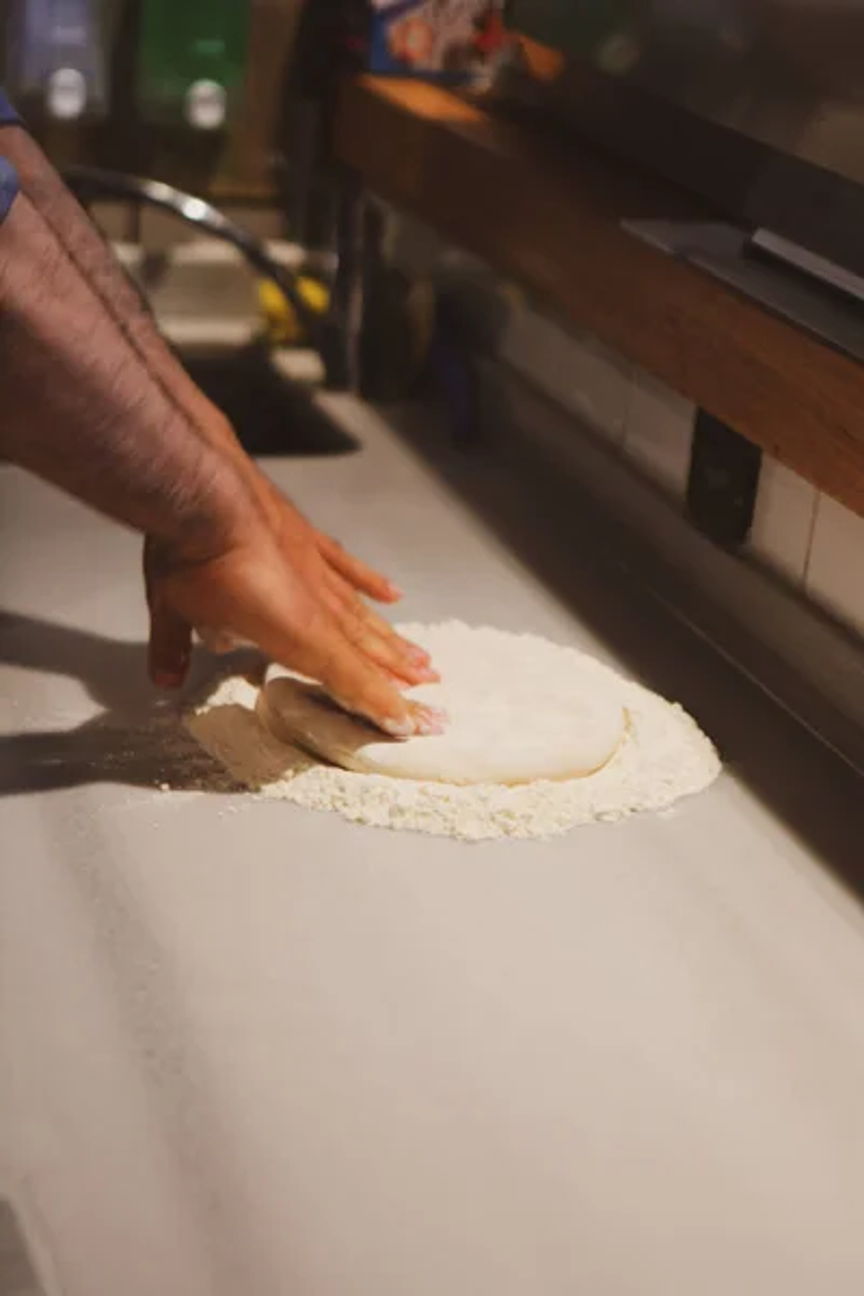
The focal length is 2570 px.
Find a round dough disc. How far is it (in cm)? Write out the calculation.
Pixel: (484, 716)
Opposite edges: (264, 720), (623, 707)
Size in pixels = sqrt((623 - 264)**2 + (720 - 707)**2) = 359 px
Physical size ~ 20.0 cm
Depth = focal length * physical size / size in pixels = 2570 * 20.0 / 359 = 143.2 cm
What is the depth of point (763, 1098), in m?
1.172
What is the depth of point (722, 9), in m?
1.501
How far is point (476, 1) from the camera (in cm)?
197.4
